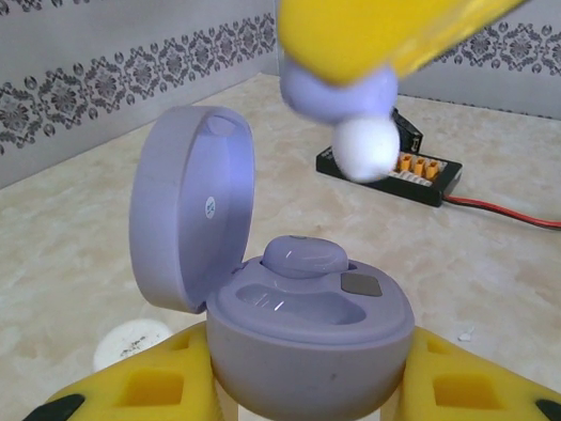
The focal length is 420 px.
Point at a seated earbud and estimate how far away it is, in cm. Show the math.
Position in the image: (304, 255)
Opposite edges: (263, 256), (346, 256)
Span in pixels = 346 − 263 = 83 px
Real span ≈ 2.0 cm
Distance = focal length × real span / span in pixels = 420 × 2.0 / 83 = 10.1 cm
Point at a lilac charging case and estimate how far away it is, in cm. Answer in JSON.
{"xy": [304, 342], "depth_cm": 6.4}
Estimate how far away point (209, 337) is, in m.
0.074
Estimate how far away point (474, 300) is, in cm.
30.2
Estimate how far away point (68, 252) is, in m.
0.362
